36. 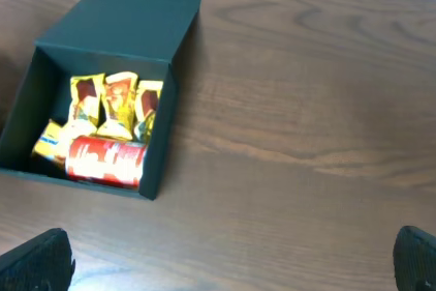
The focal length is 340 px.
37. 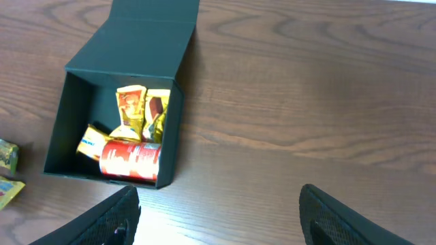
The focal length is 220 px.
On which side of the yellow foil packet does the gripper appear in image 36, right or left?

right

